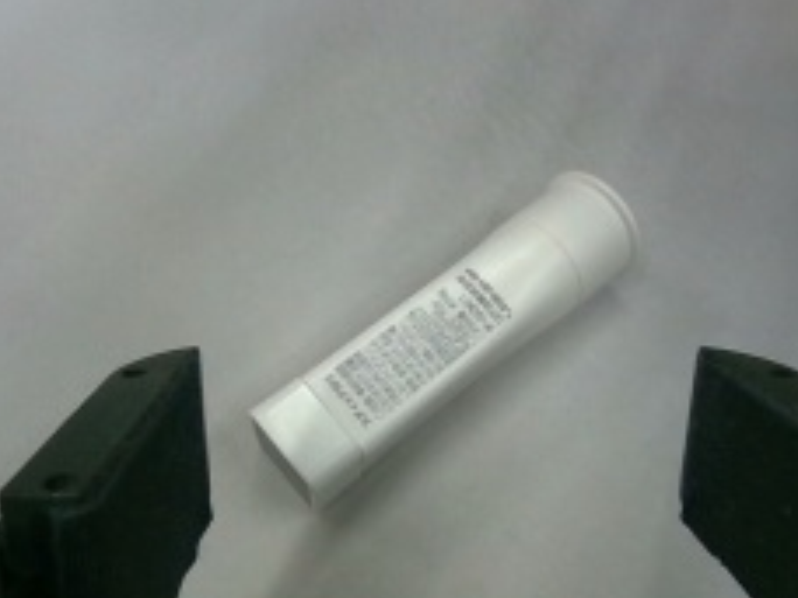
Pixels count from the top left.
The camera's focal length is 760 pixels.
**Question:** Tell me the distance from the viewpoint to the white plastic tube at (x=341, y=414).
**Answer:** 14.6 cm.

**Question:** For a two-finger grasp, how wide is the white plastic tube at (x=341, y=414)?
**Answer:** 2.1 cm.

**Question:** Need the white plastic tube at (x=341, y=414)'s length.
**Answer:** 9.2 cm.

